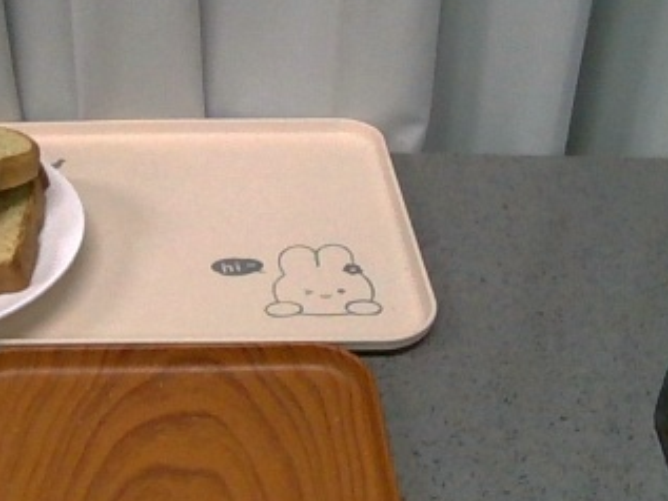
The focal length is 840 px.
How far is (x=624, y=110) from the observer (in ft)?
2.22

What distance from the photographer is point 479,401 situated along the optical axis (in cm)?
44.6

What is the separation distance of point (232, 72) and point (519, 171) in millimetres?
229

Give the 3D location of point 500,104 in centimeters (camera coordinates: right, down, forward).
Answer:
(12.6, -11.3, 66.0)

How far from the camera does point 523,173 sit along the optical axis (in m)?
0.65

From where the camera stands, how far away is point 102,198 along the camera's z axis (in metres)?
0.58

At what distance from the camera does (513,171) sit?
64.8 centimetres

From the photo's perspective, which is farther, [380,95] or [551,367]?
[380,95]

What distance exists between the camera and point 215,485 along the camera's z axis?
385 millimetres

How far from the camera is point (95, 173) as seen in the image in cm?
60.3

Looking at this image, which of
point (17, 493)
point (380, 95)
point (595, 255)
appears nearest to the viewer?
point (17, 493)

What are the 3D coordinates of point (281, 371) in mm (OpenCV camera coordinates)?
(-29, 63, 448)

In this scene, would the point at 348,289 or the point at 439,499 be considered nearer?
the point at 439,499

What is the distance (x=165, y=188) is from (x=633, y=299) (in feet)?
1.03

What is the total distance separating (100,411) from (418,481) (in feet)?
0.52

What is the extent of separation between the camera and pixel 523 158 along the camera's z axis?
66.4cm

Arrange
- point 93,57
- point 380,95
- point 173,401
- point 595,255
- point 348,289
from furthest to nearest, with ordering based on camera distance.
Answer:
point 380,95, point 93,57, point 595,255, point 348,289, point 173,401

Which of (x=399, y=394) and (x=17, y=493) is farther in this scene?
(x=399, y=394)

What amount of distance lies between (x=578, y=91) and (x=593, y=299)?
0.22m

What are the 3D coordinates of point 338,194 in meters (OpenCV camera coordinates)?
(0.002, -0.040, 0.598)

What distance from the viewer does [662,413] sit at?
10.7 centimetres

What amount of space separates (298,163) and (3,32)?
244mm

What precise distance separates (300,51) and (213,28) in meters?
0.07
